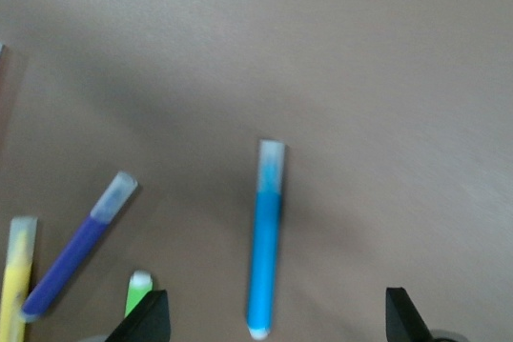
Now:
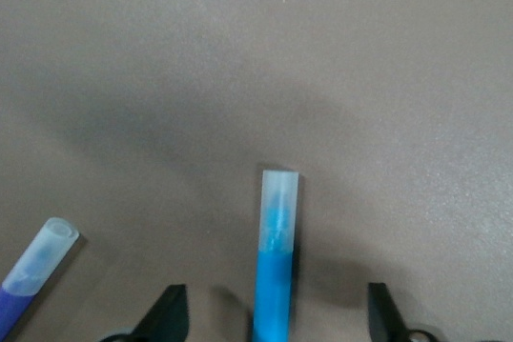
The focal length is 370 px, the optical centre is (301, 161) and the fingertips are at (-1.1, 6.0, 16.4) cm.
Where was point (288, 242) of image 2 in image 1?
[277, 189]
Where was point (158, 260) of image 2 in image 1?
[190, 202]
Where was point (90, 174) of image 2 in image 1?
[138, 140]
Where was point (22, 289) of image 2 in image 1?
[102, 217]
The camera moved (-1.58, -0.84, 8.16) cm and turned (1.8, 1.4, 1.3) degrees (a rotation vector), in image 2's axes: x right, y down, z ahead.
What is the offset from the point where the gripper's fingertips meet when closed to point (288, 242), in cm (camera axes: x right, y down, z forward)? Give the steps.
Same point in image 1: (277, 189)
Lens distortion: small
With the camera's turn undone = (277, 189) rotated by (-1.8, -1.4, -1.3) degrees = (269, 201)
Disparity in y = 201 - 242 = -41 px
Pixels from centre = 201 - 161 = 40 px
Depth = (focal length * move down - pixels from centre * move ahead) / disparity = (370 * (-0.84) - 40 * 8.16) / (-41) = (-310.8 - 326.4) / (-41) = -637.2 / (-41) = 15.5 cm
Right of the camera = (x - centre x) * depth / focal length = (288 - 301) * 15.5 / 370 = -0.5 cm
Down from the camera = (y - centre y) * depth / focal length = (242 - 161) * 15.5 / 370 = 3.4 cm
Offset = (right, down, depth) - fingertips = (-0.5, 3.4, 15.5) - (-1.1, 6.0, 16.4) = (0.6, -2.6, -0.9) cm
Between the fingers? no
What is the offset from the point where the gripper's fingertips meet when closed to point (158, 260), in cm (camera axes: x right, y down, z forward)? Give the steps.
Same point in image 1: (190, 202)
Lens distortion: small
With the camera's turn undone = (190, 202) rotated by (-1.8, -1.4, -1.3) degrees = (181, 217)
Disparity in y = 217 - 260 = -43 px
Pixels from centre = 217 - 161 = 56 px
Depth = (focal length * move down - pixels from centre * move ahead) / disparity = (370 * (-0.84) - 56 * 8.16) / (-43) = (-310.8 - 456.96) / (-43) = -767.76 / (-43) = 17.9 cm
Right of the camera = (x - centre x) * depth / focal length = (158 - 301) * 17.9 / 370 = -6.9 cm
Down from the camera = (y - centre y) * depth / focal length = (260 - 161) * 17.9 / 370 = 4.8 cm
Offset = (right, down, depth) - fingertips = (-6.9, 4.8, 17.9) - (-1.1, 6.0, 16.4) = (-5.8, -1.2, 1.5) cm
Between the fingers? no
